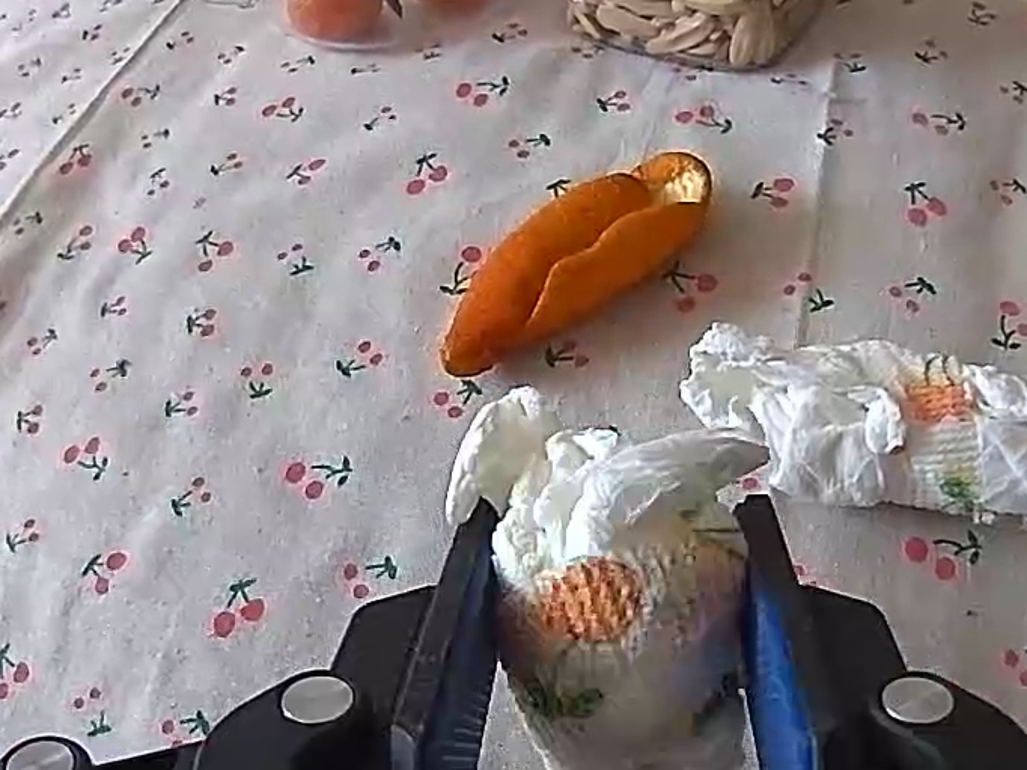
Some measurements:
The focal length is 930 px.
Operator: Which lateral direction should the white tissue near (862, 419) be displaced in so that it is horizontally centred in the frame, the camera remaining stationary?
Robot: left
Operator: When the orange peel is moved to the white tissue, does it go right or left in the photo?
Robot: right
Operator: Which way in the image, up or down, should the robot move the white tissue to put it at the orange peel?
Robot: up
